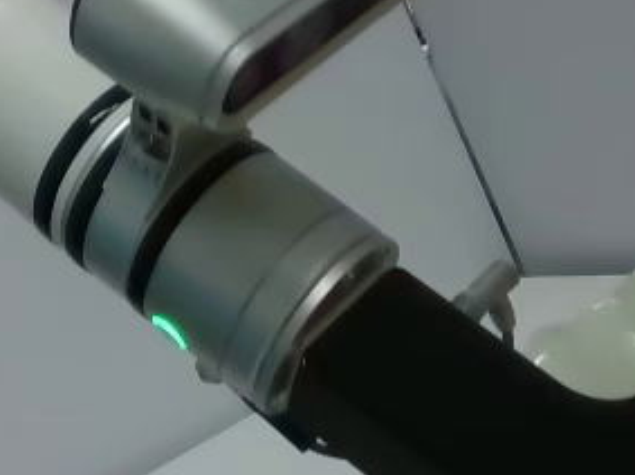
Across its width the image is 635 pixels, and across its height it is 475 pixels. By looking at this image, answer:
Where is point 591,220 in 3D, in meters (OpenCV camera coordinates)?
(0.173, -0.011, 0.873)

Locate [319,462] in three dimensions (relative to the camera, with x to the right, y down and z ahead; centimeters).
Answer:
(0.1, 12.5, 75.2)

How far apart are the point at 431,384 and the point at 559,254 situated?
2.003 feet

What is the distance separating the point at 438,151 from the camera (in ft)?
3.124

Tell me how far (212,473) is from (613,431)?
525mm

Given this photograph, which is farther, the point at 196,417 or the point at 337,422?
the point at 196,417

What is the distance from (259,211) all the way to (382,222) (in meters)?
0.586

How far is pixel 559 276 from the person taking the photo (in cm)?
92.0

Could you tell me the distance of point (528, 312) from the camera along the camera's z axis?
86.7 cm

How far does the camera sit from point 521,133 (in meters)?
0.895

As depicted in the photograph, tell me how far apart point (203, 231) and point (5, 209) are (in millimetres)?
511

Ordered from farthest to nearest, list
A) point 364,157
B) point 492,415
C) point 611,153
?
point 364,157
point 611,153
point 492,415

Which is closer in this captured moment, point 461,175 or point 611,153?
point 611,153

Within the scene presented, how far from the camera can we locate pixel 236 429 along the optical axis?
0.890 m

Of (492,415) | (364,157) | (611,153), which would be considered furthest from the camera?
(364,157)

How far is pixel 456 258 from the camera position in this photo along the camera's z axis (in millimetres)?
960

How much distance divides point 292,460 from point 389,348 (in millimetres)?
454

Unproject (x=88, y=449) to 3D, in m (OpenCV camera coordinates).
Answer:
(-0.146, 0.135, 0.861)

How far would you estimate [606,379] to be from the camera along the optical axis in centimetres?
56.5

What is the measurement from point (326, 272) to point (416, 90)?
24.27 inches

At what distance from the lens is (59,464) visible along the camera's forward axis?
2.803 ft

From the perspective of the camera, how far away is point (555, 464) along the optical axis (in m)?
0.313
